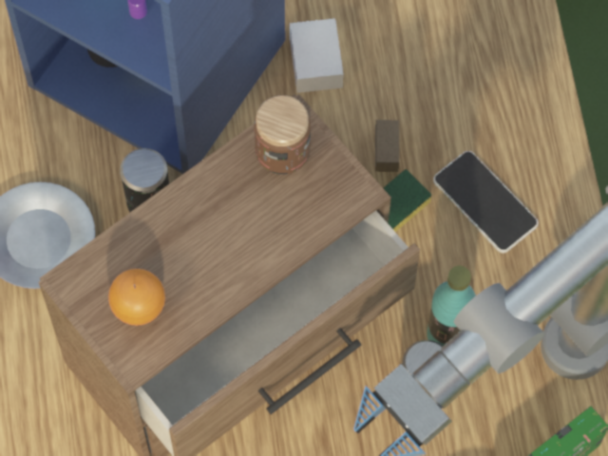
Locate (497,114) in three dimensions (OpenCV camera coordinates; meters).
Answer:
(0.287, -0.169, 3.055)

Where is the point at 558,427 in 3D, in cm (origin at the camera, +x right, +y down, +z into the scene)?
(35.5, 27.9, 287.3)

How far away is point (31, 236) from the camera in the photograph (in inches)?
117.12

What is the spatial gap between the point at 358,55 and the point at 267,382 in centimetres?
65.6

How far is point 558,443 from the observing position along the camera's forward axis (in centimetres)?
276.5

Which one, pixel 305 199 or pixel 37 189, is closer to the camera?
pixel 305 199

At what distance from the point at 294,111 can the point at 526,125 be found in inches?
22.61

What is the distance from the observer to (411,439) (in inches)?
97.29

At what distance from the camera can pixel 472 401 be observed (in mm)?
2887

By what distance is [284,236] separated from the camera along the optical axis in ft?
8.633

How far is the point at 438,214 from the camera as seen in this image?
9.823 feet

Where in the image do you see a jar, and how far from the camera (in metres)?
(282,135), 2.575 metres

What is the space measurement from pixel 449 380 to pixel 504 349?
3.02 inches

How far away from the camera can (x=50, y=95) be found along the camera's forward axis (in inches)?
120.10

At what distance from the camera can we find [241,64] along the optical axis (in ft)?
9.682

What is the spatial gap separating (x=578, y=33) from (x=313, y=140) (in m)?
1.481

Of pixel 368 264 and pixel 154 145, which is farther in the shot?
pixel 154 145

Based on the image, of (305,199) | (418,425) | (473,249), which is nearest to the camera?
(418,425)

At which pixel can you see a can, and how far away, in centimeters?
(142, 176), 288.2 centimeters
